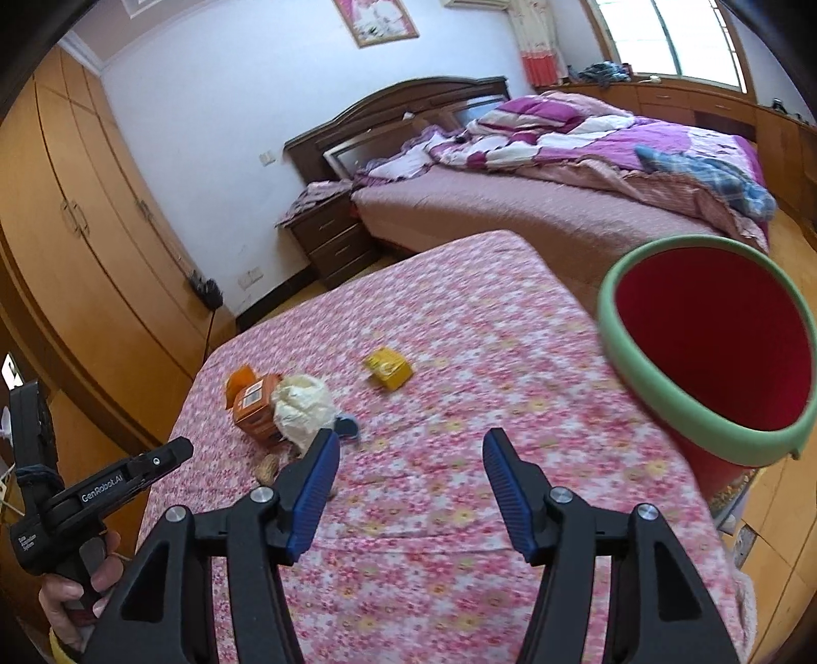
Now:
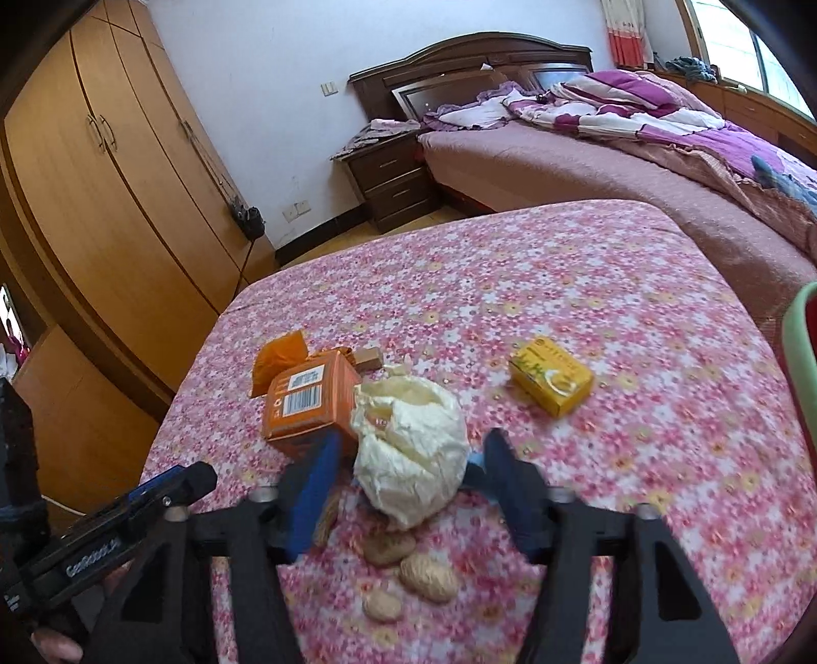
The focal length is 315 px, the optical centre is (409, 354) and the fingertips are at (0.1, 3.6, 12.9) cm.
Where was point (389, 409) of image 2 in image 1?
[289, 389]
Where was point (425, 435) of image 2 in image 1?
[305, 399]
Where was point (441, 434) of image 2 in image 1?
[314, 398]
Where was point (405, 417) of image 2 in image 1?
[295, 391]
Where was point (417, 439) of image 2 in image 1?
[300, 400]
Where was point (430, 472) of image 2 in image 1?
[308, 415]
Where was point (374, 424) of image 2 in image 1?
[281, 397]
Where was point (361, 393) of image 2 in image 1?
[278, 387]
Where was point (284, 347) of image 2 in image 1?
[241, 375]
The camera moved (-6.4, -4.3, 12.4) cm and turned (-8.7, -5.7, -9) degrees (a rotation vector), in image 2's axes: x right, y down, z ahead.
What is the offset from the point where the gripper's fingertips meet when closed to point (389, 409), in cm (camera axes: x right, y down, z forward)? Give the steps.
In image 1: (289, 389)
Lens distortion: small
With the camera's turn undone = (289, 389) rotated by (8.7, 5.7, 9) degrees = (324, 325)
Parallax in y = 325 - 409 = -84 px
Pixels from centre = 325 - 354 = -29 px
Depth = (focal length · move down - pixels from centre · move ahead) / parallax = (315 · (-4.3) - (-29) · 12.4) / (-84) = (-1354.5 - (-359.6)) / (-84) = -994.9 / (-84) = 11.8 cm
Right of the camera = (x - centre x) · depth / focal length = (389 - 409) · 11.8 / 315 = -0.7 cm
Down from the camera = (y - centre y) · depth / focal length = (409 - 354) · 11.8 / 315 = 2.1 cm
From the fingertips = (right, down, depth) - fingertips = (-0.7, 2.1, 11.8) - (0.1, 3.6, 12.9) = (-0.8, -1.5, -1.1) cm
Between the fingers? no
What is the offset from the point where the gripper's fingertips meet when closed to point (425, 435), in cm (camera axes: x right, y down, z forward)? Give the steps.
In image 1: (305, 399)
Lens distortion: small
With the camera's turn undone = (305, 399) rotated by (8.7, 5.7, 9) degrees = (337, 337)
Parallax in y = 337 - 435 = -98 px
Pixels from centre = 337 - 354 = -17 px
Depth = (focal length · move down - pixels from centre · move ahead) / parallax = (315 · (-4.3) - (-17) · 12.4) / (-98) = (-1354.5 - (-210.8)) / (-98) = -1143.7 / (-98) = 11.7 cm
Right of the camera = (x - centre x) · depth / focal length = (425 - 409) · 11.7 / 315 = 0.6 cm
Down from the camera = (y - centre y) · depth / focal length = (435 - 354) · 11.7 / 315 = 3.0 cm
From the fingertips = (right, down, depth) - fingertips = (0.6, 3.0, 11.7) - (0.1, 3.6, 12.9) = (0.5, -0.6, -1.2) cm
Between the fingers? yes
